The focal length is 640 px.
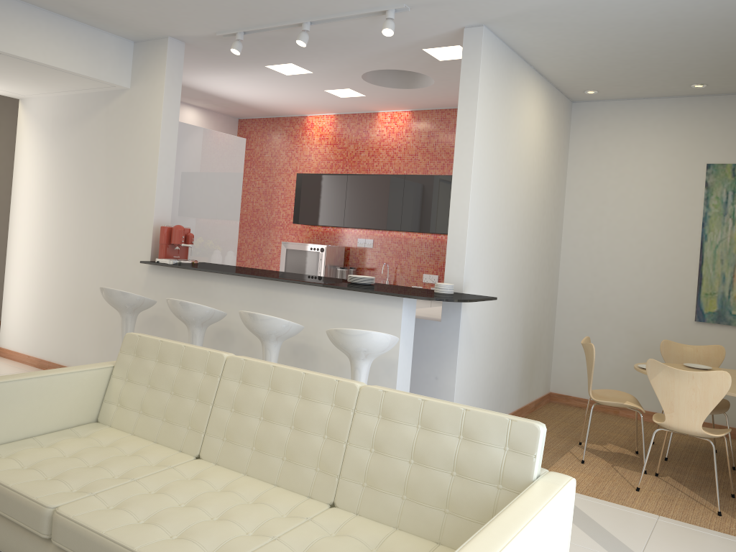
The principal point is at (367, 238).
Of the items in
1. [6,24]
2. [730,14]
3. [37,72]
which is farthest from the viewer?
[37,72]

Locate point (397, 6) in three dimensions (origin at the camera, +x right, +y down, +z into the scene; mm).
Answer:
(203, -1621, 4439)

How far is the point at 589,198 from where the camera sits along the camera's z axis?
664 cm

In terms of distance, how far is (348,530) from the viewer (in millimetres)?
2400

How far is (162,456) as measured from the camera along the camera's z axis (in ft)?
9.85

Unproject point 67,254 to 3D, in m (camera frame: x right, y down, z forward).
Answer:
(-2.95, 0.15, 6.25)

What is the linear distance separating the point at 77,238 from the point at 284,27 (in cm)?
294

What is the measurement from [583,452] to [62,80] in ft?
18.1

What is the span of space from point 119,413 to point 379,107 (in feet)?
17.6

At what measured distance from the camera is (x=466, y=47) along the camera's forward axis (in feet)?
15.6

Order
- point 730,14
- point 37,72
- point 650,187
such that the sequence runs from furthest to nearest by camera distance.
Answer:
point 650,187 → point 37,72 → point 730,14

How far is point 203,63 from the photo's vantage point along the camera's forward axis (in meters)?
6.43

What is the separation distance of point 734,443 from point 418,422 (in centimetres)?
453

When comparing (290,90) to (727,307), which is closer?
(727,307)

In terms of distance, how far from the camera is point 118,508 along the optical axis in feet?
8.02

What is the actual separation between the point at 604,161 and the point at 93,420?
5336mm

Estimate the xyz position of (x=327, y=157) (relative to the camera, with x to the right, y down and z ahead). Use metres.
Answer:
(-0.54, -1.08, 8.48)

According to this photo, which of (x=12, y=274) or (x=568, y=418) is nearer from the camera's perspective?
(x=568, y=418)

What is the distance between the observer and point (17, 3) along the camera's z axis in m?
4.95

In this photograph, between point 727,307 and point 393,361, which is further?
point 727,307

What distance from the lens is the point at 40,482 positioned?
2.61m

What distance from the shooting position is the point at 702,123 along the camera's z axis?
20.0 feet

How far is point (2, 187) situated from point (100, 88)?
11.3 ft
